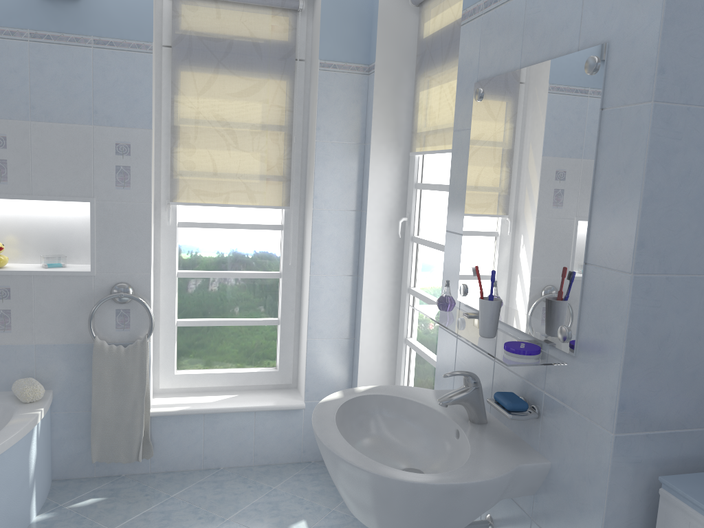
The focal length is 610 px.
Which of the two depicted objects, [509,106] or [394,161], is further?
[394,161]

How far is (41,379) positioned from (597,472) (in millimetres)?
2481

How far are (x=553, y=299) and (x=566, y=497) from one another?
45 centimetres

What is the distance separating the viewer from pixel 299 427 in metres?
3.18

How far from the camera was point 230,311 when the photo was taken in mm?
3203

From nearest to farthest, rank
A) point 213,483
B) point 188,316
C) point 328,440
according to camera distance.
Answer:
point 328,440 < point 213,483 < point 188,316

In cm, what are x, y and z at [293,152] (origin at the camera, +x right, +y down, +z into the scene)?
(-30, -57, 315)

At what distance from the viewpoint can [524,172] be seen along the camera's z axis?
158 centimetres

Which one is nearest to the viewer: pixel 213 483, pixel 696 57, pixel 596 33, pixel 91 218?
pixel 696 57

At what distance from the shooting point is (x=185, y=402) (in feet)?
10.1

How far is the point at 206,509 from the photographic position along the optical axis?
271 centimetres

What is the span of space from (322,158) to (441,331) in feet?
4.12

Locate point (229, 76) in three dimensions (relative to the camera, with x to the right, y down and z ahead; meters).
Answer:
(-0.60, -0.92, 3.00)

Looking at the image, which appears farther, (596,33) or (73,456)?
(73,456)

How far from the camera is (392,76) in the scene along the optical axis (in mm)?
2932

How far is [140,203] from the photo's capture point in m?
2.82

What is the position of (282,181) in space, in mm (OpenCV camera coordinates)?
(-356, -423, 3140)

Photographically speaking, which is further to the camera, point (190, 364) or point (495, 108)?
point (190, 364)

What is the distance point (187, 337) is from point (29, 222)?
36.5 inches

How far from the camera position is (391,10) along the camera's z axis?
288 centimetres

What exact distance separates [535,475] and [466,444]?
0.64 ft

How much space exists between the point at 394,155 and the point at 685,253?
189cm

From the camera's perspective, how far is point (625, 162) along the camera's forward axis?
123cm
